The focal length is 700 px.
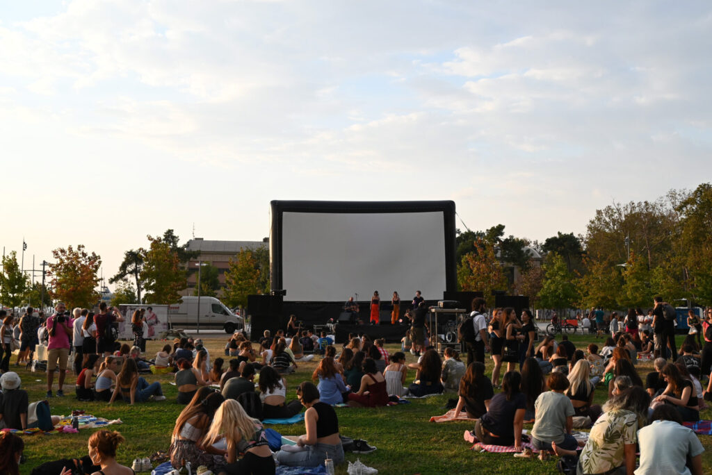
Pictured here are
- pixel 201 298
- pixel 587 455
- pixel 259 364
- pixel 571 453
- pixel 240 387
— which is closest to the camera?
pixel 587 455

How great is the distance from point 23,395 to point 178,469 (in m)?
2.38

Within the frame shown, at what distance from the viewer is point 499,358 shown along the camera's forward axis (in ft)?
36.6

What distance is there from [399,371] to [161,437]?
401 centimetres

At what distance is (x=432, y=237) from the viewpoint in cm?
2361

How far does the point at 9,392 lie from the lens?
23.2ft

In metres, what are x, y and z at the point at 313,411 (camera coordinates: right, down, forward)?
(-0.37, 1.51, 6.07)

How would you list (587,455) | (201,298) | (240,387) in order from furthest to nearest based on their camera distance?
(201,298)
(240,387)
(587,455)

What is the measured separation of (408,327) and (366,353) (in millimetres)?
9782

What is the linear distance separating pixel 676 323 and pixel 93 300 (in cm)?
2625

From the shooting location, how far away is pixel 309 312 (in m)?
23.6

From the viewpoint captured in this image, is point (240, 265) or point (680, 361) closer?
point (680, 361)

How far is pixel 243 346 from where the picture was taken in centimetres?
1228

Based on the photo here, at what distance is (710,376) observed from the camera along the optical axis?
9.71 meters

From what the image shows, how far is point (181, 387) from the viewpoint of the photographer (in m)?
9.59

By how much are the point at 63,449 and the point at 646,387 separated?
21.5ft

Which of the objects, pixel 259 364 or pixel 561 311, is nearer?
pixel 259 364

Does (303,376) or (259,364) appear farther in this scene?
(303,376)

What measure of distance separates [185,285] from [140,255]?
3.43 m

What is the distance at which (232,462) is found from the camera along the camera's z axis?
17.5ft

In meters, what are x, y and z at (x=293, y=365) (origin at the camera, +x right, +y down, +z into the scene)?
(-1.30, 2.65, 14.51)

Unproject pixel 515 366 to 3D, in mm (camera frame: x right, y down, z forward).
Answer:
(2628, 2124, 11547)

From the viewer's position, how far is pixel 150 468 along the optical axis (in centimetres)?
614
